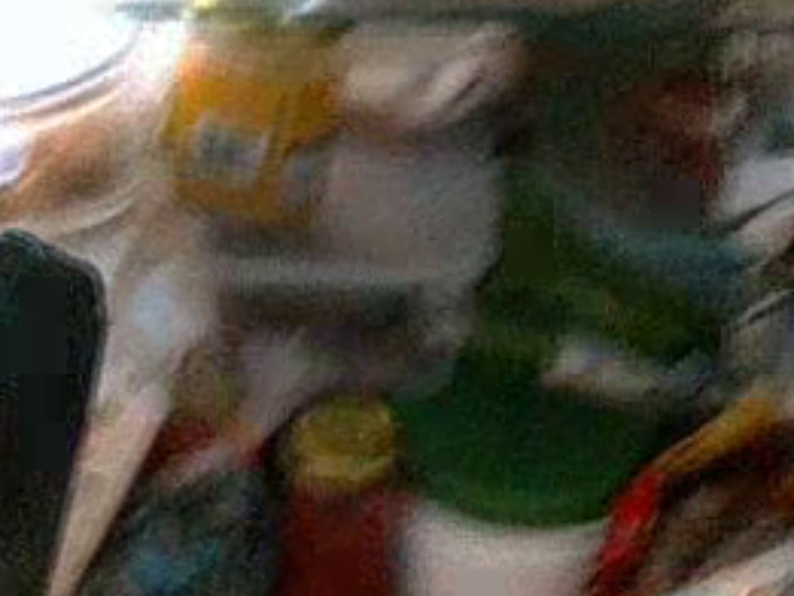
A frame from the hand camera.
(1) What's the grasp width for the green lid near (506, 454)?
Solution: The green lid near (506, 454) measures 5.1 cm across.
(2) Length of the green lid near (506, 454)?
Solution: The true length of the green lid near (506, 454), not its pixel size, is 8.6 cm.
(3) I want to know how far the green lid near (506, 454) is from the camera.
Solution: In this image, the depth of the green lid near (506, 454) is roughly 44.4 cm.
